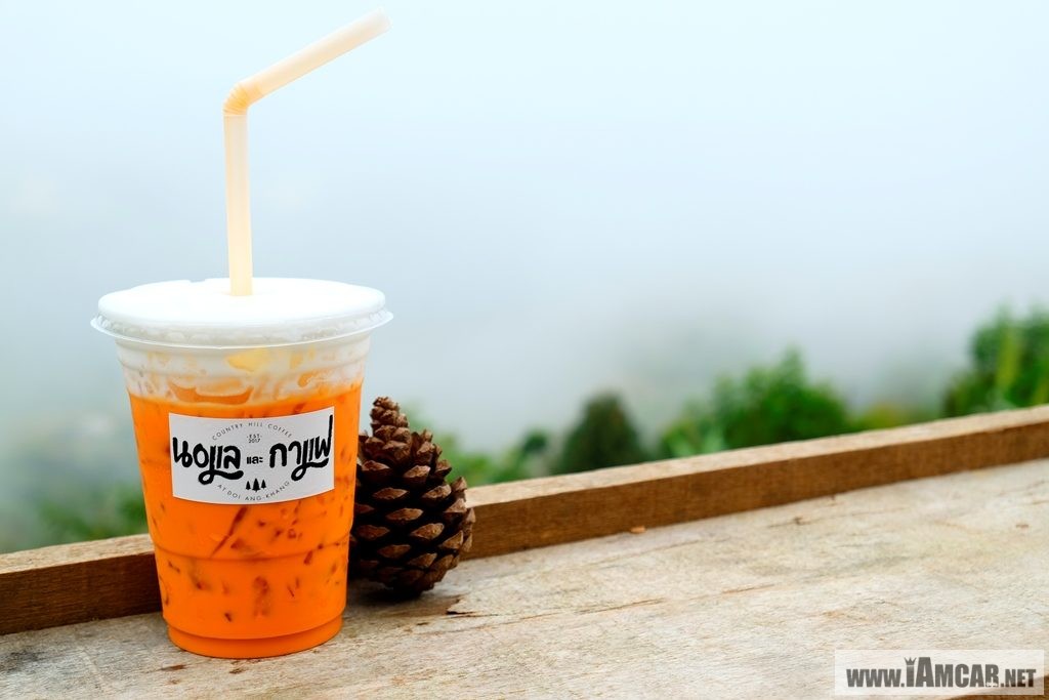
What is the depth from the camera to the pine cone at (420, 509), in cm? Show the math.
Edges: (401, 408), (385, 589)
Physical size across the view ≈ 6.9 cm
Size in pixels = √((401 − 385)² + (589 − 408)²) = 182 px
Focal length ≈ 1480 px
Depth = focal length × physical size / size in pixels = 1480 × 6.9 / 182 = 56.1 cm
